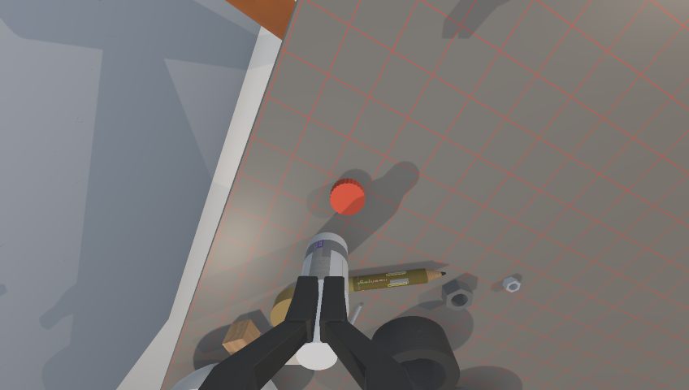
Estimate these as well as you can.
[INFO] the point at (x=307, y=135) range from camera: 25.4 cm.
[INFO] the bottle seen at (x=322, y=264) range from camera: 24.5 cm.
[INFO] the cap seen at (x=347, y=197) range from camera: 26.5 cm.
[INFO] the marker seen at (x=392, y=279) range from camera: 30.7 cm.
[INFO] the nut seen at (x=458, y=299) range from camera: 33.1 cm.
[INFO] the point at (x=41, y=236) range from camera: 45.2 cm.
